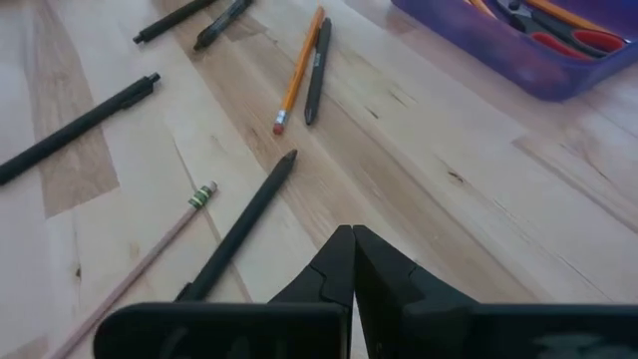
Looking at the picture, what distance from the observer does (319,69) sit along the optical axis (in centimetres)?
27.0

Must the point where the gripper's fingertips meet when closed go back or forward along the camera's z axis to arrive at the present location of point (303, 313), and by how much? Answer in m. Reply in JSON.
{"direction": "back", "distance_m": 0.074}

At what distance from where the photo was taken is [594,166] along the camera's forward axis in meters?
0.209

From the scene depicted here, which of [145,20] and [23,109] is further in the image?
[145,20]

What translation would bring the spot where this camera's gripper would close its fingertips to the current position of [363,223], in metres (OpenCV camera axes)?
(0.015, 0.006, 0.083)

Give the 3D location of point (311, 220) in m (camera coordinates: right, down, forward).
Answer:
(-0.005, 0.023, 0.194)

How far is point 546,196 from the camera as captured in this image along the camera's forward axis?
0.648ft

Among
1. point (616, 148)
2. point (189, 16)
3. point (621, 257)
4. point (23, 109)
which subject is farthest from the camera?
point (189, 16)

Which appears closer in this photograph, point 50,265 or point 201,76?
point 50,265

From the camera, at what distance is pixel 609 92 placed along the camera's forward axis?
0.819ft

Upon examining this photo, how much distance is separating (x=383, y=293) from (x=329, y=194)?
0.448 ft

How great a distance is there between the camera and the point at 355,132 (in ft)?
0.773

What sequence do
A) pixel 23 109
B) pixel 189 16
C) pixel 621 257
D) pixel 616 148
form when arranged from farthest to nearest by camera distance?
pixel 189 16, pixel 23 109, pixel 616 148, pixel 621 257

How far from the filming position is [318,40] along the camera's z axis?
0.968 ft

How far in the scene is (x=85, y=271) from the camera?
7.11 inches

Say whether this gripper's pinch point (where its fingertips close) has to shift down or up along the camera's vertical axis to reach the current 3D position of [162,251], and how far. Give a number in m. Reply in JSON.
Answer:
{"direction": "down", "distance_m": 0.022}

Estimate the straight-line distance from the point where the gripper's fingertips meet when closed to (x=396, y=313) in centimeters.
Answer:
4.8

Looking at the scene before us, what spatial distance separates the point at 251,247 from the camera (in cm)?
18.6

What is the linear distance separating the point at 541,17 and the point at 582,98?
0.104m

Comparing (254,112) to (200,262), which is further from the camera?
(254,112)

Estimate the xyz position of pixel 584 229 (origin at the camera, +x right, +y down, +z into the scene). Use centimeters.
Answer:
(15.1, 2.7, 18.4)

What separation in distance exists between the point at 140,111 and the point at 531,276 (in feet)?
0.953

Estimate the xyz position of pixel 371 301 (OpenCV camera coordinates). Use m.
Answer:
(0.012, 0.029, 0.079)

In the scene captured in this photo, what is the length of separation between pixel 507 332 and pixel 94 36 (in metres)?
0.421

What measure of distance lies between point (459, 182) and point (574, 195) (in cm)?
6.8

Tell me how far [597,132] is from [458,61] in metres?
0.116

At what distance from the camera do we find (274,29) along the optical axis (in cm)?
32.1
